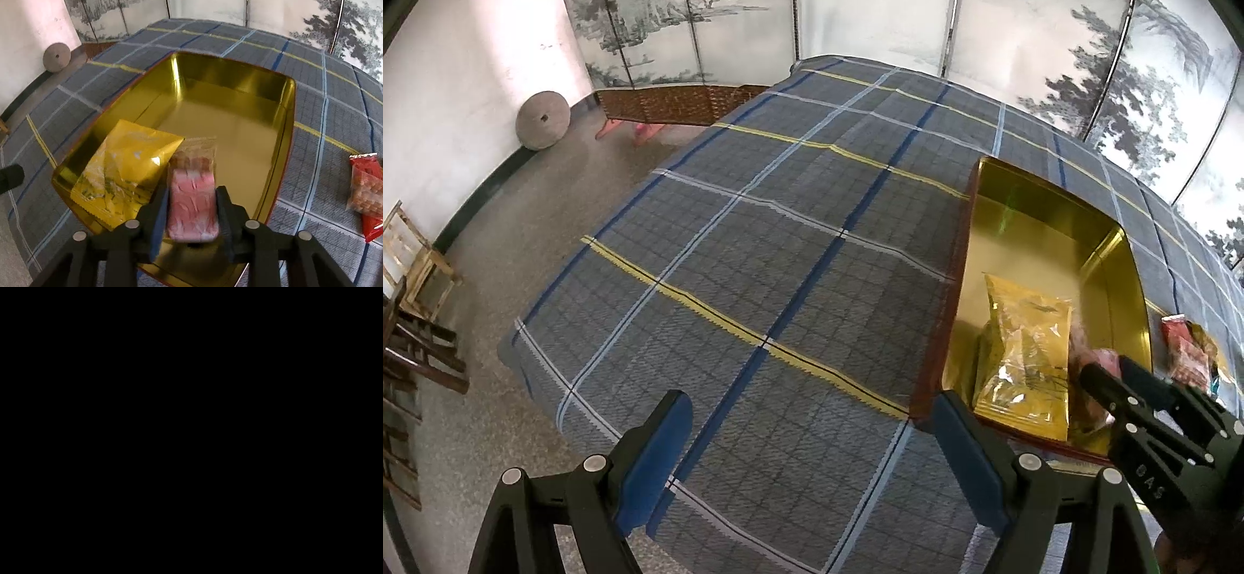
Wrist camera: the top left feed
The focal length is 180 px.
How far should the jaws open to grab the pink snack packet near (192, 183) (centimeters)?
2.8
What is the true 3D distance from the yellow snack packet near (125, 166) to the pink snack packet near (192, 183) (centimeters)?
5.6
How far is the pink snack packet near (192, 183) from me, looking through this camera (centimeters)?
11.2
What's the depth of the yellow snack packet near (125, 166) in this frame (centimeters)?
13.1
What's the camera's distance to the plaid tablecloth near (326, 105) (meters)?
0.220
